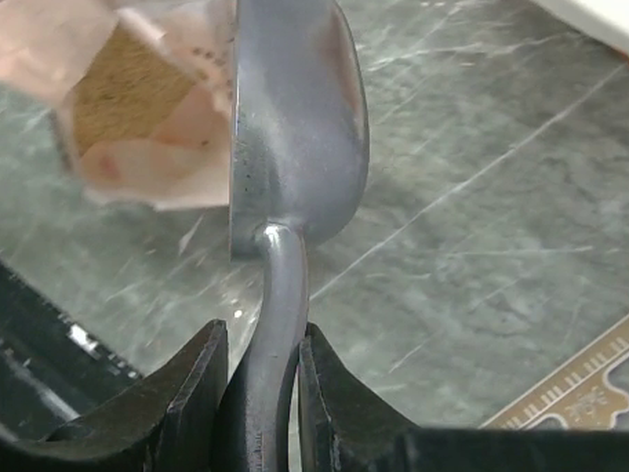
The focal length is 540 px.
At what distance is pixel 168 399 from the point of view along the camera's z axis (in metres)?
0.086

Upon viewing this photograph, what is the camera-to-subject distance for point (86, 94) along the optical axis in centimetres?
25.0

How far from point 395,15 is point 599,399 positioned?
0.303 m

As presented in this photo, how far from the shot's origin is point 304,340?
125 millimetres

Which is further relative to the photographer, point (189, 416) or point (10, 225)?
point (10, 225)

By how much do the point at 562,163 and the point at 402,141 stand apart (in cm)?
10.9

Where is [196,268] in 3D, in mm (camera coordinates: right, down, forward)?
(-96, 26, 435)

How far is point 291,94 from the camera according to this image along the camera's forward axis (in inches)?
5.61

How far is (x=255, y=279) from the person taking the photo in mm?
421

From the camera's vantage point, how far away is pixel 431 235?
1.291 ft

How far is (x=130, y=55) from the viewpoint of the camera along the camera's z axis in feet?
0.829

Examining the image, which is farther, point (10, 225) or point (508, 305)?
point (10, 225)

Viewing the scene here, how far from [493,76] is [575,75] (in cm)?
5.3

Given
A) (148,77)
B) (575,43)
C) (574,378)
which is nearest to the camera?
(148,77)

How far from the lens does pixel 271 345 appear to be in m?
0.124

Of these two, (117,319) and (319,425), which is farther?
(117,319)

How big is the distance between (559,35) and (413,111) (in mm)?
108

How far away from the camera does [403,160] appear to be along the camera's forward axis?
1.323ft

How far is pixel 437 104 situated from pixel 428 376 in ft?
0.639

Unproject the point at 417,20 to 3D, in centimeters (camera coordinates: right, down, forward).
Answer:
(7.5, -15.8, 41.1)

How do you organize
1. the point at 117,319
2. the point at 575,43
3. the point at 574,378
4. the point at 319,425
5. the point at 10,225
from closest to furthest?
the point at 319,425, the point at 574,378, the point at 575,43, the point at 117,319, the point at 10,225

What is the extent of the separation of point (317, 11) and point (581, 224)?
0.286m

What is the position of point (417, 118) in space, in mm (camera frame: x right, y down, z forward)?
(74, -85, 404)
